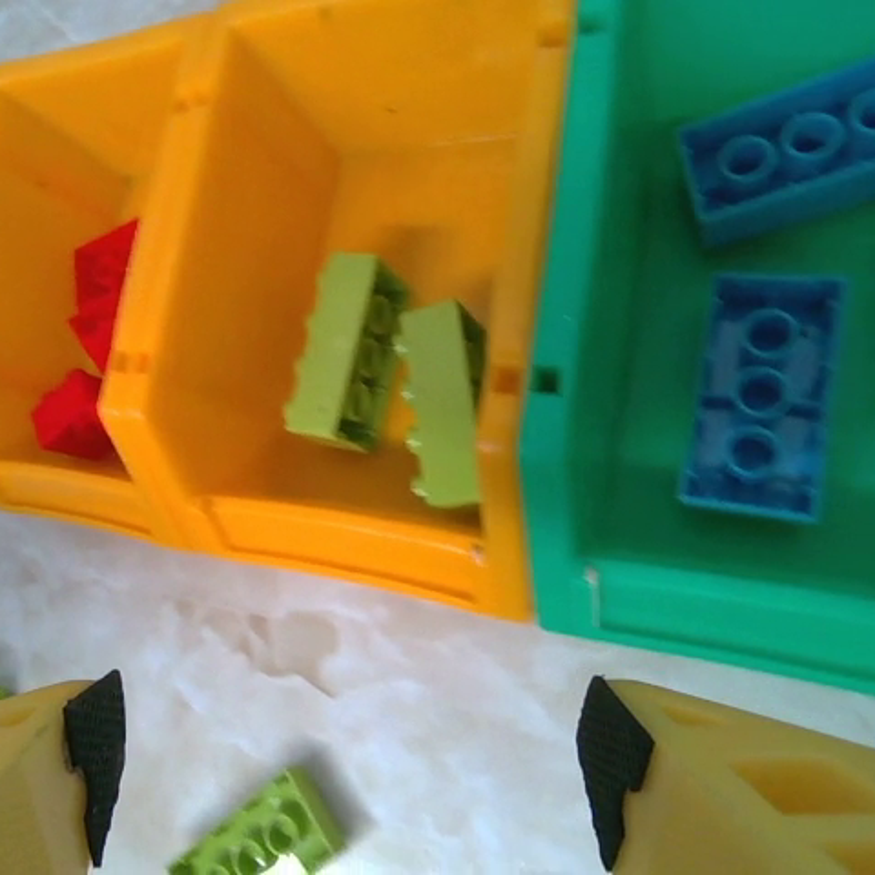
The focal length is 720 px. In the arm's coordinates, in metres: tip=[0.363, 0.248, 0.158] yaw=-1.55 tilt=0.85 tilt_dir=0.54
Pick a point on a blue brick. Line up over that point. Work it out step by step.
Blue brick: at (832, 144)
Going straight down, the gripper lands at: (578, 669)
Gap right in the picture ≈ 0.083 m
Gap up in the picture ≈ 0.135 m
Picture right, in the arm's axes = (cos(yaw), sin(yaw)) = (cos(-1.55), sin(-1.55)) = (0.021, -1.000)
Picture up, in the arm's axes = (-sin(yaw), cos(yaw)) = (1.000, 0.021)
Move = gap right × picture right + gap up × picture up = 0.083 × (0.021, -1.000) + 0.135 × (1.000, 0.021) = (0.137, -0.080) m
Target = tip + move = (0.363, 0.248) + (0.137, -0.080) = (0.500, 0.168) m
Length of the move = √(0.137² + (-0.080)²) = 0.159 m
Lined up already (within 0.02 m)? 0.159 ≥ 0.02, so no
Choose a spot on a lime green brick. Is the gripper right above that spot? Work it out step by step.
Lime green brick: at (347, 369)
Going straight down, the gripper lands at: (578, 669)
Gap right in the picture ≈ -0.058 m
Gap up in the picture ≈ 0.094 m
Picture right, in the arm's axes = (cos(yaw), sin(yaw)) = (cos(-1.55), sin(-1.55)) = (0.021, -1.000)
Picture up, in the arm's axes = (-sin(yaw), cos(yaw)) = (1.000, 0.021)
Move = gap right × picture right + gap up × picture up = -0.058 × (0.021, -1.000) + 0.094 × (1.000, 0.021) = (0.093, 0.060) m
Target = tip + move = (0.363, 0.248) + (0.093, 0.060) = (0.456, 0.308) m
Length of the move = √(0.093² + 0.060²) = 0.111 m
Lined up (within 0.02 m)? 0.111 ≥ 0.02, so no
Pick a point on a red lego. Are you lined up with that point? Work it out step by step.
Red lego: at (66, 420)
Going straight down, the gripper lands at: (578, 669)
Gap right in the picture ≈ -0.188 m
Gap up in the picture ≈ 0.096 m
Picture right, in the arm's axes = (cos(yaw), sin(yaw)) = (cos(-1.55), sin(-1.55)) = (0.021, -1.000)
Picture up, in the arm's axes = (-sin(yaw), cos(yaw)) = (1.000, 0.021)
Move = gap right × picture right + gap up × picture up = -0.188 × (0.021, -1.000) + 0.096 × (1.000, 0.021) = (0.092, 0.190) m
Target = tip + move = (0.363, 0.248) + (0.092, 0.190) = (0.455, 0.438) m
Length of the move = √(0.092² + 0.190²) = 0.211 m
Lined up (within 0.02 m)? 0.211 ≥ 0.02, so no
